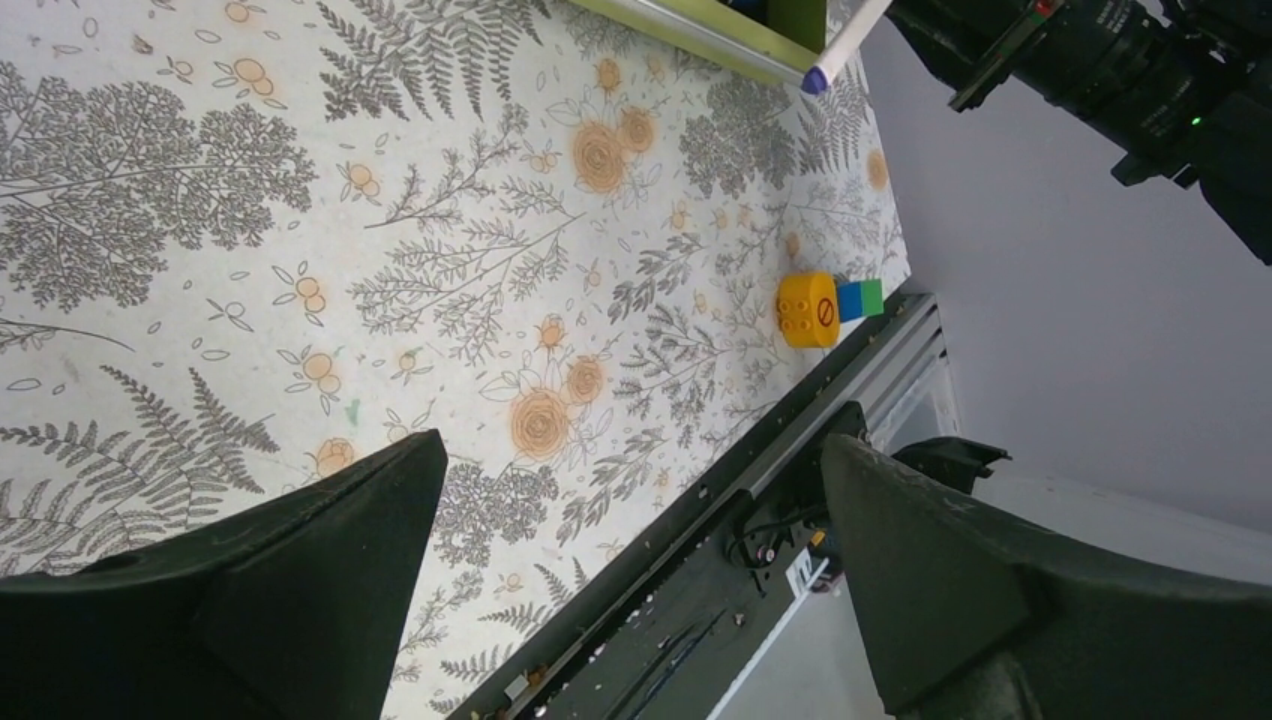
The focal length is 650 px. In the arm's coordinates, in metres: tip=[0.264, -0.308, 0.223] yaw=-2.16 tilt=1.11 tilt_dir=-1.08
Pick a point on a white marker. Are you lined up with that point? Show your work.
White marker: pixel (819, 78)
Spot straight below the gripper: (330, 418)
Offset right in the picture ≈ 0.172 m
Offset up in the picture ≈ 0.164 m
Picture right, in the arm's axes = (cos(yaw), sin(yaw)) = (cos(-2.16), sin(-2.16)) = (-0.556, -0.831)
Picture up, in the arm's axes = (-sin(yaw), cos(yaw)) = (0.831, -0.556)
Move = offset right × picture right + offset up × picture up = 0.172 × (-0.556, -0.831) + 0.164 × (0.831, -0.556) = (0.041, -0.234) m
Target = tip + move = (0.264, -0.308) + (0.041, -0.234) = (0.305, -0.542) m
Length of the move = √(0.041² + (-0.234)²) = 0.238 m
Lined up (within 0.02 m)? 0.238 ≥ 0.02, so no
